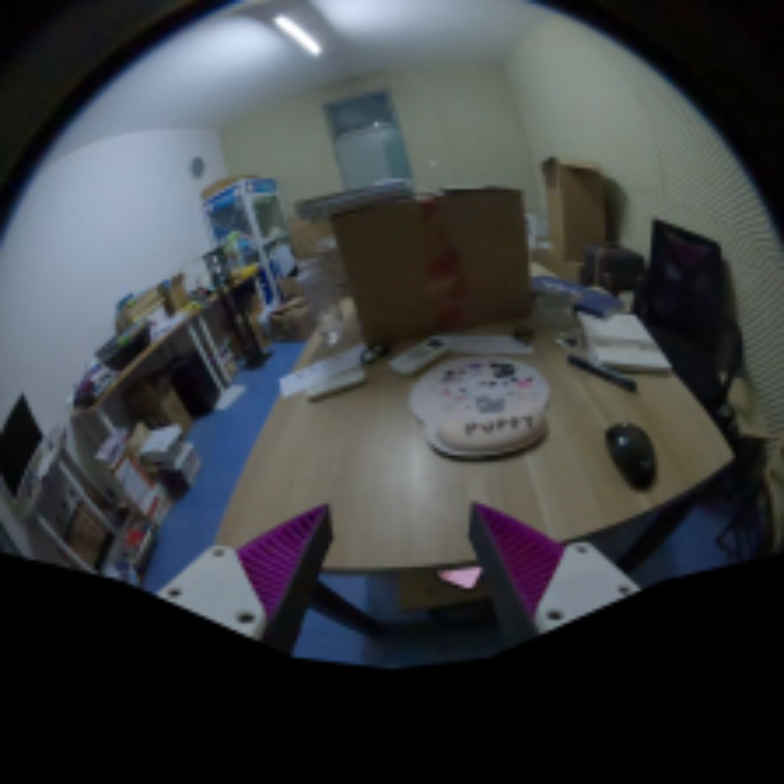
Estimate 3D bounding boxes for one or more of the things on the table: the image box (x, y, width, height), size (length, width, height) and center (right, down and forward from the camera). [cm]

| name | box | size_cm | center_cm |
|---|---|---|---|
| white puppy mouse pad | [410, 357, 140, 101] | [23.3, 21.7, 2.4] | [13.5, 0.9, 46.6] |

